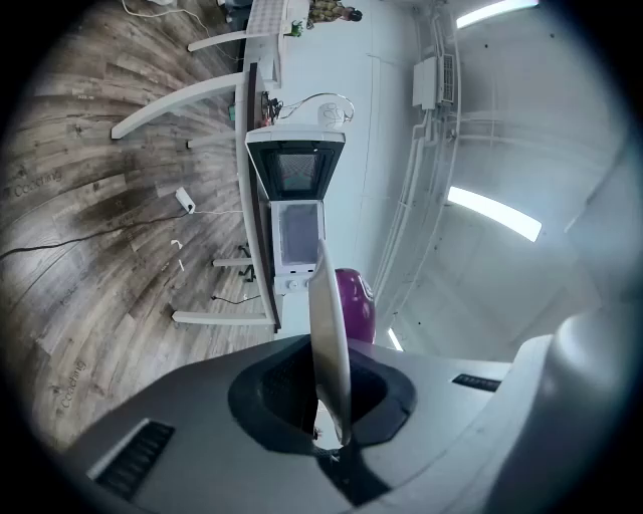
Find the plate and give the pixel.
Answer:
(329, 331)

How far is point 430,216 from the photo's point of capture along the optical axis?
2.464 metres

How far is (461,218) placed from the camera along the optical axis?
2.180 metres

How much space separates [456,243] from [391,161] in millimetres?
2001

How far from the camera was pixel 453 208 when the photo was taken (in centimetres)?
232.2

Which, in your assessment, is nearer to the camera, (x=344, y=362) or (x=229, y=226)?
(x=344, y=362)

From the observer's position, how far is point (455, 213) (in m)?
2.295

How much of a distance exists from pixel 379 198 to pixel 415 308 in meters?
2.771

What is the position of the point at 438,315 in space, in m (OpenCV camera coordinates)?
(2.536, 1.307, 2.691)

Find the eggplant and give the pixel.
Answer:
(354, 301)

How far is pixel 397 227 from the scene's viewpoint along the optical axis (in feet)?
9.077

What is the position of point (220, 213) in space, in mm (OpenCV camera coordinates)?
(-1134, -477, 1486)

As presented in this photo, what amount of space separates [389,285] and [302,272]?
3361 millimetres

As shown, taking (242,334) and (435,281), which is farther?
(435,281)

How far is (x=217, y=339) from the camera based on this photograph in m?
1.211

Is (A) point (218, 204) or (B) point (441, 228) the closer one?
(A) point (218, 204)

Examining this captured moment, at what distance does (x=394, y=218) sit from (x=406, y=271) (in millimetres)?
1301

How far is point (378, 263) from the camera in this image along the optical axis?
11.896 ft

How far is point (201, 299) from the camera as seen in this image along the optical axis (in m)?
1.065
